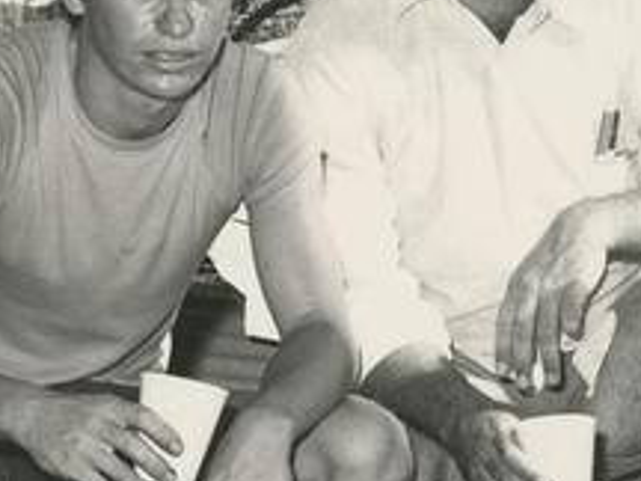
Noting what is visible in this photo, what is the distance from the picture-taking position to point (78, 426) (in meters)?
3.58

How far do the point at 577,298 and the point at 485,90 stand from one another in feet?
1.80

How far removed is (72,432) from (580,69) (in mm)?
1449

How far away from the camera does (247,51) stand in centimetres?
419

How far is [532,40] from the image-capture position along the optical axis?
15.0 ft

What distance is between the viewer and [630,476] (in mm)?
4630

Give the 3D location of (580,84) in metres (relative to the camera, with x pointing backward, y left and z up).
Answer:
(-4.59, -0.49, 0.29)

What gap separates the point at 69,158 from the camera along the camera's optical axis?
13.2 ft

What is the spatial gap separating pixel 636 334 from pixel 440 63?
2.04 feet

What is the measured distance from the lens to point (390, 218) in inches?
175

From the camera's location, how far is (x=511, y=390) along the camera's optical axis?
4615 millimetres

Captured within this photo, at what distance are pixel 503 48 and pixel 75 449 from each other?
138cm

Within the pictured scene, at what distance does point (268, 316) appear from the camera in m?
4.54

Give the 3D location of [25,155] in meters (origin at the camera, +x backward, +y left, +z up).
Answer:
(-3.99, 0.48, 0.14)

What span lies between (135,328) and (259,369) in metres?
0.61

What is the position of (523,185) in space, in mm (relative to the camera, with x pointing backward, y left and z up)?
(-4570, -380, 102)

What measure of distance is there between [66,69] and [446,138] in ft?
2.70

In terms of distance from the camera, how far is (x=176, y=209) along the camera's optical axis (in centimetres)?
409
